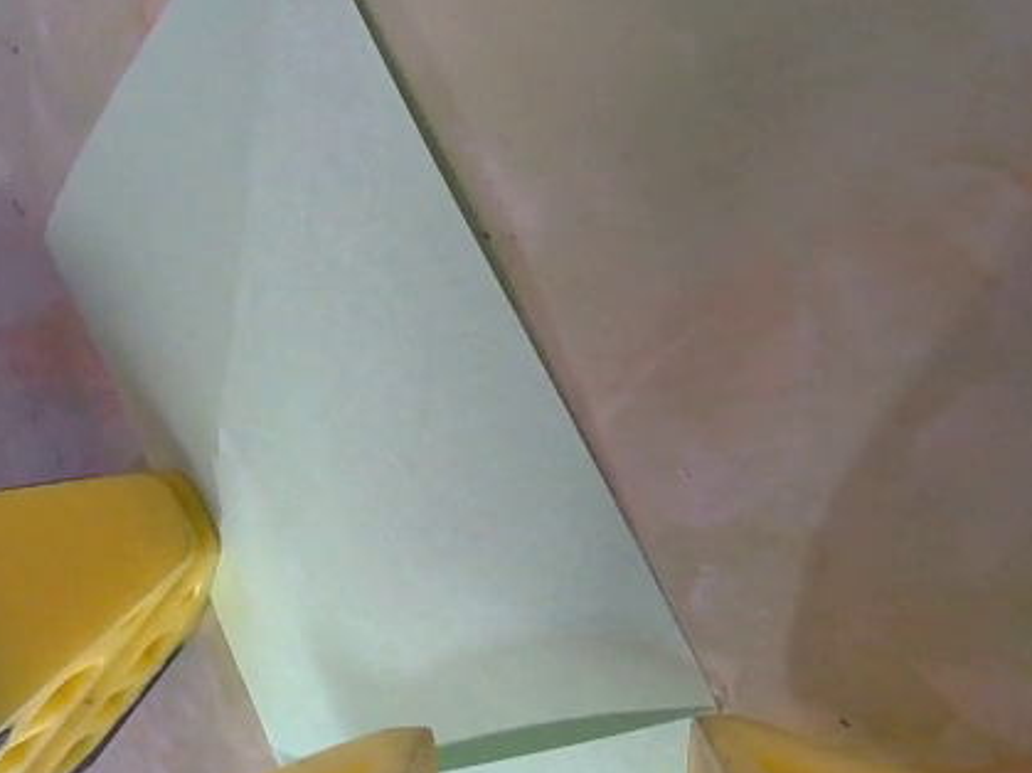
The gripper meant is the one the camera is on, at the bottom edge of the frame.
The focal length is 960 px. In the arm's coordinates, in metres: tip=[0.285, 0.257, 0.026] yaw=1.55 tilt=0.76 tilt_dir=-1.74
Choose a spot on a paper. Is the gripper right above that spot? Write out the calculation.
Paper: pixel (299, 313)
Spot straight below the gripper: (648, 699)
Error right in the image: about -0.056 m
Error up in the image: about 0.035 m
Image right, in the arm's axes = (cos(yaw), sin(yaw)) = (cos(1.55), sin(1.55)) = (0.021, 1.000)
Image up, in the arm's axes = (-sin(yaw), cos(yaw)) = (-1.000, 0.021)
Move = error right * image right + error up * image up = -0.056 * (0.021, 1.000) + 0.035 * (-1.000, 0.021) = (-0.036, -0.055) m
Target = tip + move = (0.285, 0.257) + (-0.036, -0.055) = (0.249, 0.202) m
Distance to move = sqrt((-0.036)^2 + (-0.055)^2) = 0.066 m
Lined up (within 0.02 m)? 0.066 >= 0.02, so no
